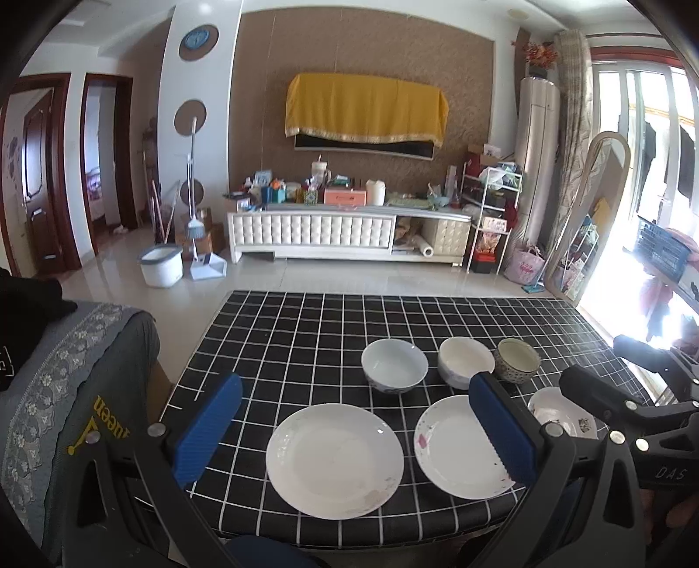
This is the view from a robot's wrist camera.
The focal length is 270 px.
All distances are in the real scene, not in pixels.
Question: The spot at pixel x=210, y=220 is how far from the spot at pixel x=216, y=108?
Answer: About 0.91 m.

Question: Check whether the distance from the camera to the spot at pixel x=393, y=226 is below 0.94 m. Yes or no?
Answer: no

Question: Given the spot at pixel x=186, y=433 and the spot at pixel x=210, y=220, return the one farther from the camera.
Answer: The spot at pixel x=210, y=220 is the farther one.

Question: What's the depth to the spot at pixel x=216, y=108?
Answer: Maybe 1.49 m.

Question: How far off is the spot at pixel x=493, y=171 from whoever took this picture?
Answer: I'd estimate 1.56 m.

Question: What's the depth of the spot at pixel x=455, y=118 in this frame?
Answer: It's about 1.69 m away.

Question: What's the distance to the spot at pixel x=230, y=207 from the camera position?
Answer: 1.59 m.

